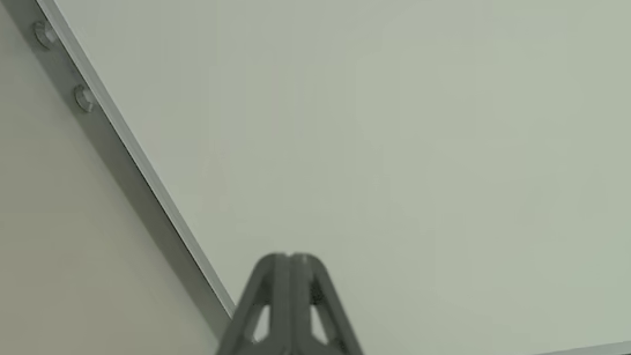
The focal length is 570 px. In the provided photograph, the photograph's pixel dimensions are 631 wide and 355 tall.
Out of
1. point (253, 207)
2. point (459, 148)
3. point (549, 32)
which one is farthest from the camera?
point (253, 207)

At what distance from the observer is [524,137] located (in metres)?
0.67

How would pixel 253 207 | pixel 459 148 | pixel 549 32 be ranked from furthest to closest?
pixel 253 207 > pixel 459 148 > pixel 549 32

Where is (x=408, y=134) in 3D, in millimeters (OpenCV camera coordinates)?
(109, -49, 688)

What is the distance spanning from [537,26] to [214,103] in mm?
364

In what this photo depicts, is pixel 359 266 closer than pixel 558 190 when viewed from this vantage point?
No

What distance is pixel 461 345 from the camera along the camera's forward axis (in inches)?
33.64

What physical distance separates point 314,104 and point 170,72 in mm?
178

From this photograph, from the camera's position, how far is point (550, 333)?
81.8cm

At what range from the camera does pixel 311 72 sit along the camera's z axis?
2.180 ft

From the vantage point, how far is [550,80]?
0.63m

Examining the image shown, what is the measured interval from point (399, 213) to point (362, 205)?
0.160 ft

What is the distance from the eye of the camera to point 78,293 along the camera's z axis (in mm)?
672

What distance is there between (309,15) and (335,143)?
155mm

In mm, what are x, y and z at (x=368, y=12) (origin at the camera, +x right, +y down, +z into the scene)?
(54, -172, 623)

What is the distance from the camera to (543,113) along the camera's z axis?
651 mm

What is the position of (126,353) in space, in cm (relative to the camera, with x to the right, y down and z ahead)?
(-25.2, 23.4, 72.1)

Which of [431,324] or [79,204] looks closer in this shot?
[79,204]

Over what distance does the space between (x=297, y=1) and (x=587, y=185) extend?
1.296 feet

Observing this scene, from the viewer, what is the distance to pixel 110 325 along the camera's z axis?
0.71 m

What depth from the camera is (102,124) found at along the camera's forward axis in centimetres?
81.1

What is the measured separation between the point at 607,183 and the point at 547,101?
130 millimetres

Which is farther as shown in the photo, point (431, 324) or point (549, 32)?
point (431, 324)
